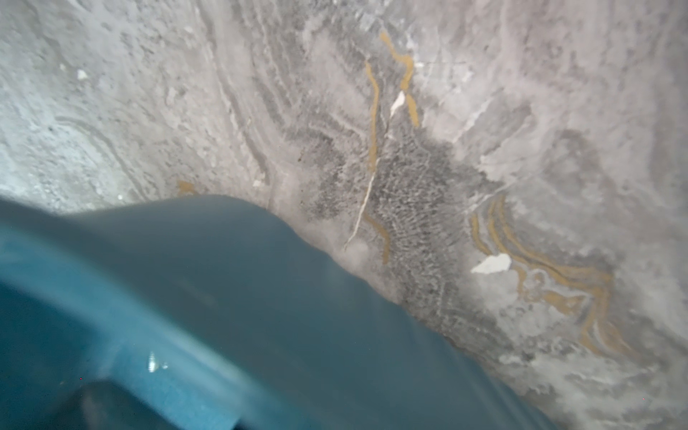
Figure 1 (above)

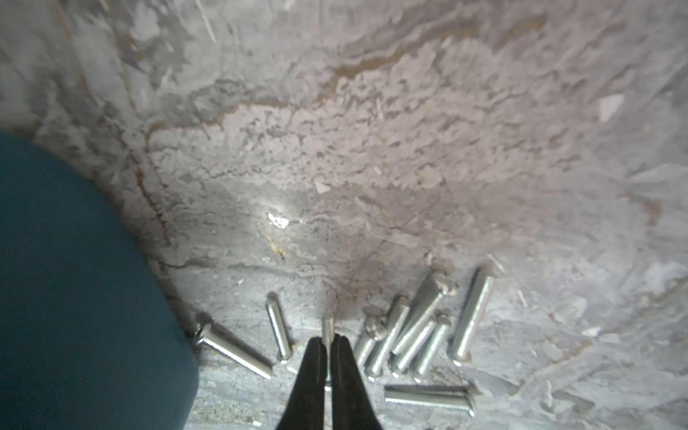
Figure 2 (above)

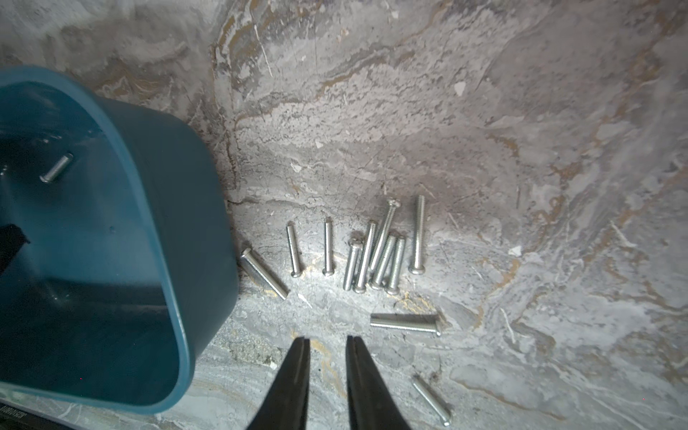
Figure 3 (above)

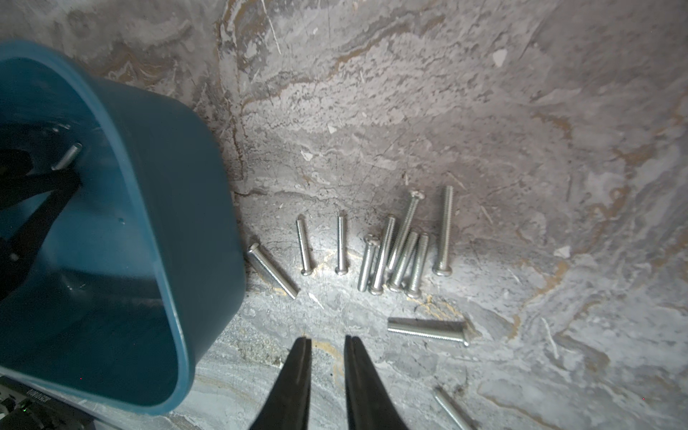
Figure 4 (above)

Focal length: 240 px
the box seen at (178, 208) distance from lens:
0.108m
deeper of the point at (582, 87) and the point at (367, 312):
the point at (367, 312)
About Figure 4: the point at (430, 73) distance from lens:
0.109m
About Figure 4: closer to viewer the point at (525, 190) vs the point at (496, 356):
the point at (525, 190)
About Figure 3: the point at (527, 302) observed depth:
0.137m
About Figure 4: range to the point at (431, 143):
0.116m
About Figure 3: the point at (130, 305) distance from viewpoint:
0.208m
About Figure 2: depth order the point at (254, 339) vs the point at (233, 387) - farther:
the point at (233, 387)
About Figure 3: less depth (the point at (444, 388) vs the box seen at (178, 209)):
the box seen at (178, 209)
